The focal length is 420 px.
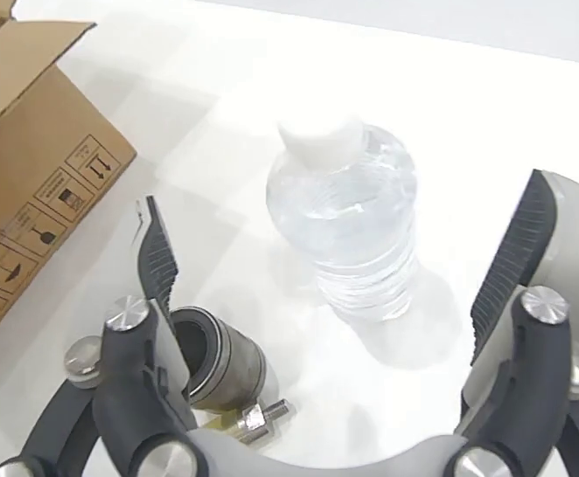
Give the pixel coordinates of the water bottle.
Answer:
[345,216]

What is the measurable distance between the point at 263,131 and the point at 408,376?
0.238 meters

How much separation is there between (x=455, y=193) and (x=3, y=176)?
33.8 cm

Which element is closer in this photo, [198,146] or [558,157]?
[558,157]

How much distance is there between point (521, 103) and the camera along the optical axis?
0.321m

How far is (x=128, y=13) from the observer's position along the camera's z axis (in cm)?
56.7

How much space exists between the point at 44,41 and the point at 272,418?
0.265 meters

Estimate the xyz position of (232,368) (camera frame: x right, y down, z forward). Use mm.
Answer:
(-31, 73, 252)

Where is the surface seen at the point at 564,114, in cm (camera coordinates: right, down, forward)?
(21.3, -8.9, 30.5)

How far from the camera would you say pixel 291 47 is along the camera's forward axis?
43.4 cm

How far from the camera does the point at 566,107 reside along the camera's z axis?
1.006 ft

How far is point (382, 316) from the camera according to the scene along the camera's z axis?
27.7 cm

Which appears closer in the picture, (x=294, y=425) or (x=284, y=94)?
(x=294, y=425)

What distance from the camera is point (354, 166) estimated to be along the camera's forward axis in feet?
0.530

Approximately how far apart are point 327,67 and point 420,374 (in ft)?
0.931

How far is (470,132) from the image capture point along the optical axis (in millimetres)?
324

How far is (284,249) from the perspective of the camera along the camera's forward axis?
0.334m
